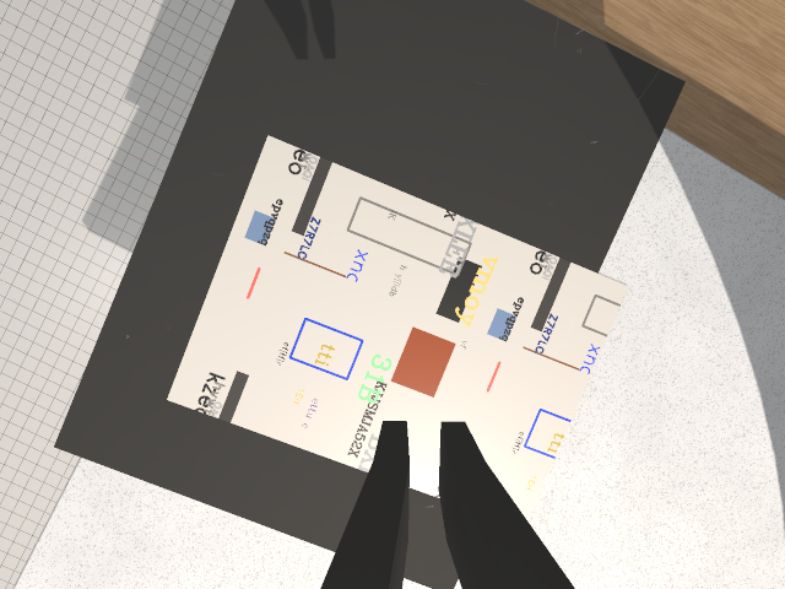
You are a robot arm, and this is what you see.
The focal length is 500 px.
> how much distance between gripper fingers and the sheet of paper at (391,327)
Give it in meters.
Approx. 0.237 meters
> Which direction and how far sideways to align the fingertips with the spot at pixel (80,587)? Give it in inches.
9.7 inches to the left
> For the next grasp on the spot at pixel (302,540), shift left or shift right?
Left
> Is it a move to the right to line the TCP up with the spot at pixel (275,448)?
No
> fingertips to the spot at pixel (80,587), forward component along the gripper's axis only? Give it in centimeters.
Approx. 19.5 centimeters
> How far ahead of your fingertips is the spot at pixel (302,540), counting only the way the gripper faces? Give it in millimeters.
Approx. 210 millimeters
